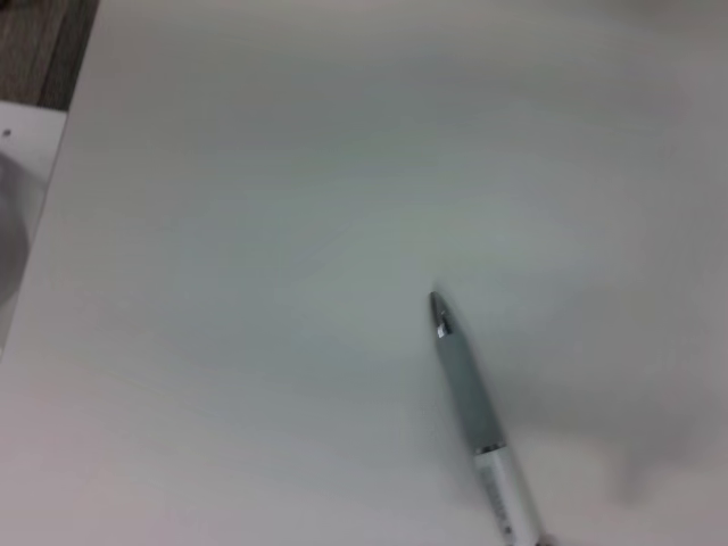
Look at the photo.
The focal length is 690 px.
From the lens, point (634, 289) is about twenty-four centimetres away.
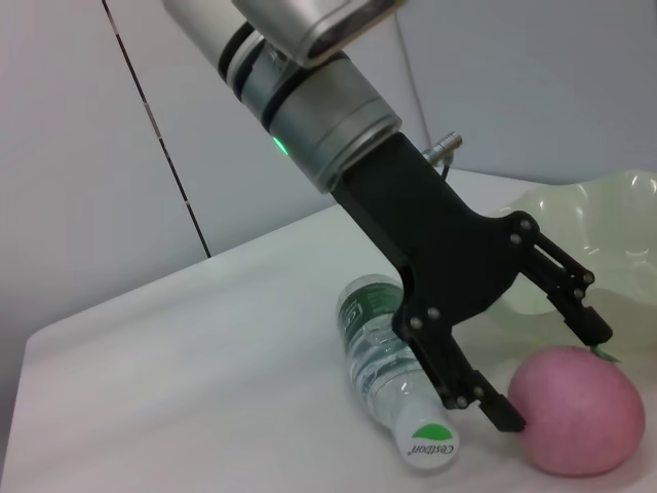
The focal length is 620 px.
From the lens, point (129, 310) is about seventy-four centimetres away.
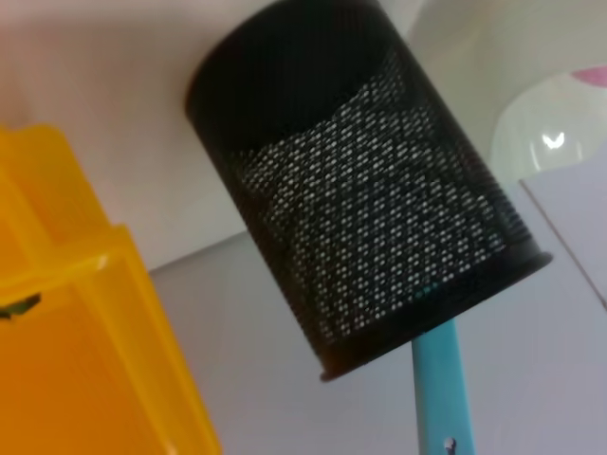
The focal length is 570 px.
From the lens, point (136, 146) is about twenty centimetres away.
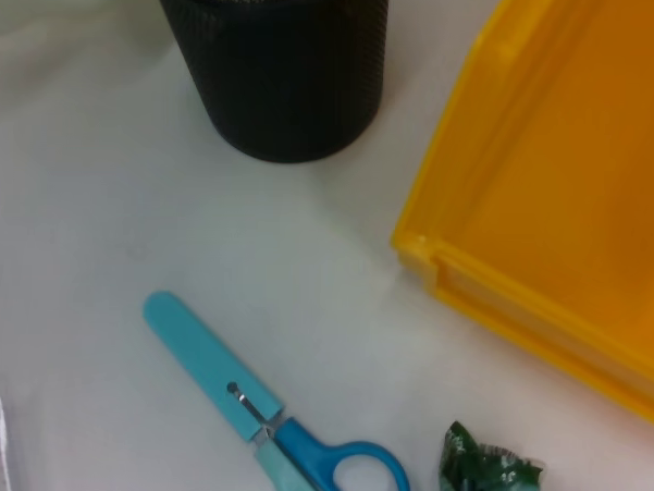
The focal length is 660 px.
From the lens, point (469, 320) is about twenty-five centimetres away.
